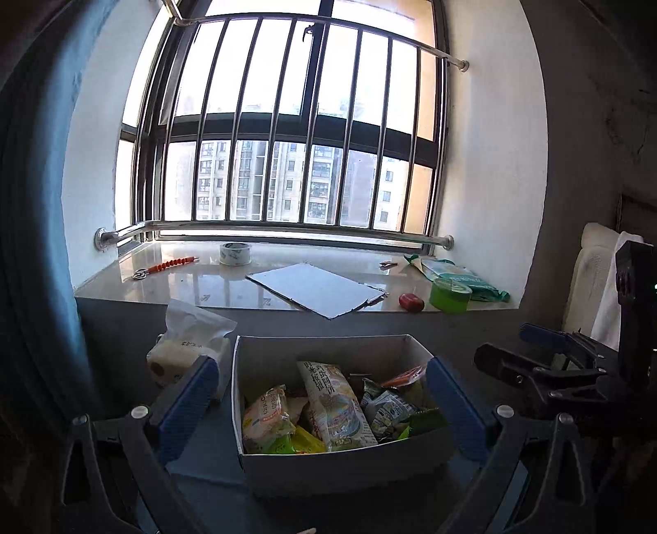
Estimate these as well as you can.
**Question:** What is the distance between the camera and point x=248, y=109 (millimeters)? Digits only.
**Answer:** 687

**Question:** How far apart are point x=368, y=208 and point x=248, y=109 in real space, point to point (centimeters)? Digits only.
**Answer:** 57.0

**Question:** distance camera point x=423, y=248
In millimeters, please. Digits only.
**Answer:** 1106

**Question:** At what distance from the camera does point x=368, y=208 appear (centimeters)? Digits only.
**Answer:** 87.8

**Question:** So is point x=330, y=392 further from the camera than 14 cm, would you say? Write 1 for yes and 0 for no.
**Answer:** 1

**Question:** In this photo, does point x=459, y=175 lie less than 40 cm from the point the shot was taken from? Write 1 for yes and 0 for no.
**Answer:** 0

